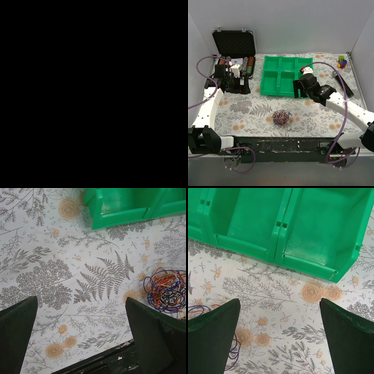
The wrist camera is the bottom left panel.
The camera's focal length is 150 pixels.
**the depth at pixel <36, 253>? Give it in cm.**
Approx. 28.5 centimetres.

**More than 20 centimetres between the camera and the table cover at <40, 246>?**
Yes.

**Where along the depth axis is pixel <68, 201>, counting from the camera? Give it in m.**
Approx. 0.284 metres.

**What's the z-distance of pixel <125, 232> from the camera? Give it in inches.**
Approx. 13.1 inches.

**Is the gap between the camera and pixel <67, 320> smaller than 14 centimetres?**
No.

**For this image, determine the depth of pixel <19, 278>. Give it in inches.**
Approx. 11.2 inches.

